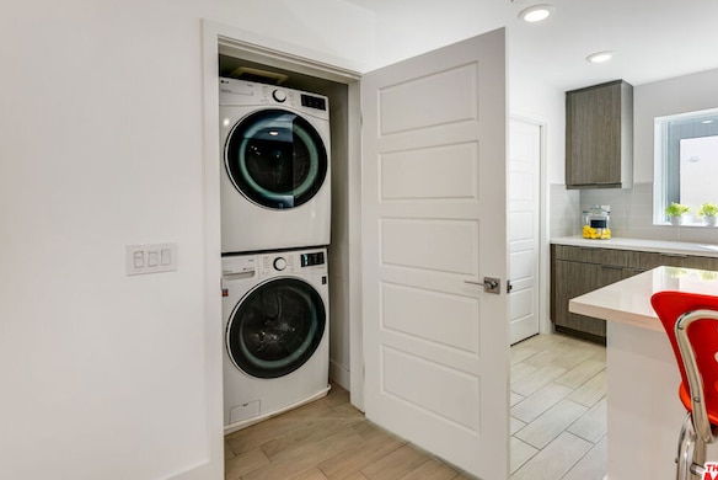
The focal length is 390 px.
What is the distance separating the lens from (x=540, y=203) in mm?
3772

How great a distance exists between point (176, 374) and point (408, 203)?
1.35 m

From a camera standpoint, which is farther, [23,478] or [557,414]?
[557,414]

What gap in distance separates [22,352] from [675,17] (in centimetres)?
373

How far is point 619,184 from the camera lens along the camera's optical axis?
11.8 feet

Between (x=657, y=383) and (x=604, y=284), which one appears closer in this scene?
(x=657, y=383)

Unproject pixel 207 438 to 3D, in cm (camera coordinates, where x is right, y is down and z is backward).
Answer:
(-70, 91, -181)

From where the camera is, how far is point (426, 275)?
2.00 meters

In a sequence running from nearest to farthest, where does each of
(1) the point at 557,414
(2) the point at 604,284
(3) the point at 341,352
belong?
1. (1) the point at 557,414
2. (3) the point at 341,352
3. (2) the point at 604,284

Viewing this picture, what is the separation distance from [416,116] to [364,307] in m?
1.11

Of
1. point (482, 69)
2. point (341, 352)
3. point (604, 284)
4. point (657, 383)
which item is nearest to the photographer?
point (657, 383)

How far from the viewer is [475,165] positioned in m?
1.76

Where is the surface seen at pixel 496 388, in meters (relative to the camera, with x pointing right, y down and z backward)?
(0.61, 0.66, -1.72)

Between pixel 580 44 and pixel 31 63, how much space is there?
10.4ft

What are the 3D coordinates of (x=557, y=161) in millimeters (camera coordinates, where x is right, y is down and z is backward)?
(1997, -785, -3906)

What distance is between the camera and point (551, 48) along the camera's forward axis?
113 inches

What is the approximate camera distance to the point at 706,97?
329cm

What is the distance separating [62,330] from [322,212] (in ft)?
4.78

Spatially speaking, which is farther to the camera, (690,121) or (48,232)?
(690,121)

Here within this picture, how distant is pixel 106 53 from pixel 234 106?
26.2 inches

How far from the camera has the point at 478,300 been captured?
5.86ft

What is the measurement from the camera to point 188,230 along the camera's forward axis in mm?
1742

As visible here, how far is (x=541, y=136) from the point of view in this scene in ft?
12.4
